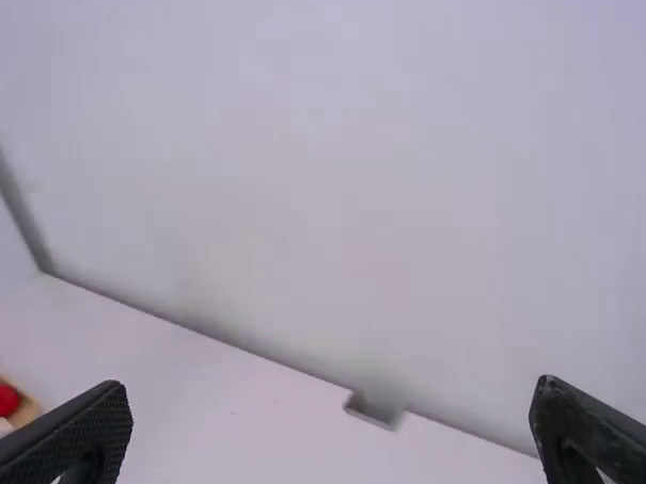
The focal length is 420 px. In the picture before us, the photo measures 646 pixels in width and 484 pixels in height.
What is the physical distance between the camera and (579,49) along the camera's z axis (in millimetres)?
260

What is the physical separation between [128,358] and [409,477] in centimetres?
41.1

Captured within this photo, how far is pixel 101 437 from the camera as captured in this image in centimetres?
8.4

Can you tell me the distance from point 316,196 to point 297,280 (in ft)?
0.39

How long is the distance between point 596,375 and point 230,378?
401 millimetres

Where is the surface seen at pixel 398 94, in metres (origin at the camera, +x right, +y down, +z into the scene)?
(0.060, -0.117, 0.333)

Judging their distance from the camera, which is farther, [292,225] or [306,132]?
[292,225]

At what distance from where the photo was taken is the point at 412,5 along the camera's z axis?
30.2 centimetres

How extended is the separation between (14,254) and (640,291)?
38.10 inches

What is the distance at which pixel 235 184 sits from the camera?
0.48 metres

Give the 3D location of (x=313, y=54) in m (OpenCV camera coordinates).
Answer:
(-0.008, -0.159, 0.358)

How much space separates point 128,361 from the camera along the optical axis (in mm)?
583

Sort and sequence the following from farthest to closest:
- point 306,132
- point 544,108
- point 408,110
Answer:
point 306,132 → point 408,110 → point 544,108

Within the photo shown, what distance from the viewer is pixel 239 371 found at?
54.3cm

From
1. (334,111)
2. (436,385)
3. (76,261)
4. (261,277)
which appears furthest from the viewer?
(76,261)

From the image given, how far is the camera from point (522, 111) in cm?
29.1

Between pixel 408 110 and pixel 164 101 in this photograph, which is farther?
pixel 164 101

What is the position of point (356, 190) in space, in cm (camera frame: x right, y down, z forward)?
(3.1, -4.8, 39.2)

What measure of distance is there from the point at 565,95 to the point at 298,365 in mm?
436

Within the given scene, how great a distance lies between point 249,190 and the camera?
1.534 ft

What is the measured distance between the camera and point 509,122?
0.978 ft

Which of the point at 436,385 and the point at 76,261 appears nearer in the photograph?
the point at 436,385

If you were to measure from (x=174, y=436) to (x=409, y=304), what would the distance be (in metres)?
0.30
